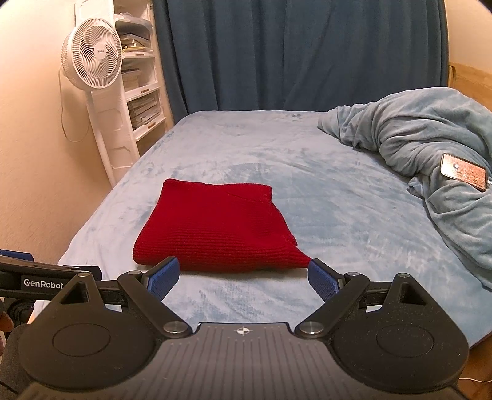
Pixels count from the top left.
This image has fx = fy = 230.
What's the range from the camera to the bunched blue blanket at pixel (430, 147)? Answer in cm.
50.1 cm

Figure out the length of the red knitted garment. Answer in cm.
29.6 cm

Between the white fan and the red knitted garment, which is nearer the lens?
the red knitted garment

